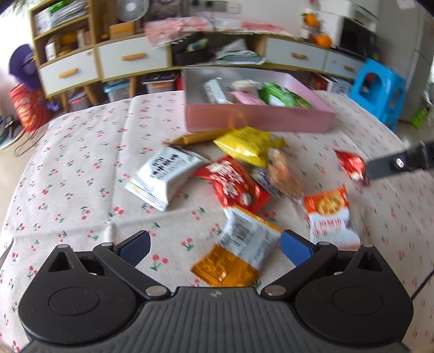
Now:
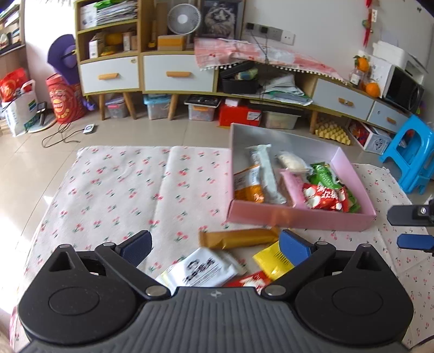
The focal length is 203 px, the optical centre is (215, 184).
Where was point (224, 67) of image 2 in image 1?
[175, 42]
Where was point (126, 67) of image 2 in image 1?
[83, 61]
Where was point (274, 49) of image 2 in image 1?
[220, 19]
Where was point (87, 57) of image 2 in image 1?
[46, 61]
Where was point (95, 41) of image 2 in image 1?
[52, 43]
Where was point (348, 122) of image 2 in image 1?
[307, 77]
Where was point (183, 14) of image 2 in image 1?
[130, 2]
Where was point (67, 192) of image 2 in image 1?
[42, 152]
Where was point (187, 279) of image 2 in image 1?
[155, 175]
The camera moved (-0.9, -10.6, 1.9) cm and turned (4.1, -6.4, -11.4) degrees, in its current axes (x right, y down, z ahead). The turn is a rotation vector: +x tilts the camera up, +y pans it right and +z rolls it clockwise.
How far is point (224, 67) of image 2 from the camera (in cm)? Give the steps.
Same point in image 1: (175, 42)
Lens distortion: too large to triangulate
Estimated depth: about 86.9 cm
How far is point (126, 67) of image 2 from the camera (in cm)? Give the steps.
Same point in image 1: (83, 61)
Lens distortion: too large to triangulate
Estimated depth: about 83.5 cm
